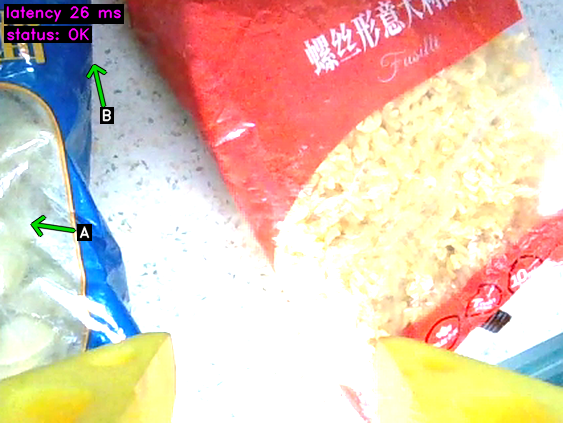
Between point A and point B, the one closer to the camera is point A.
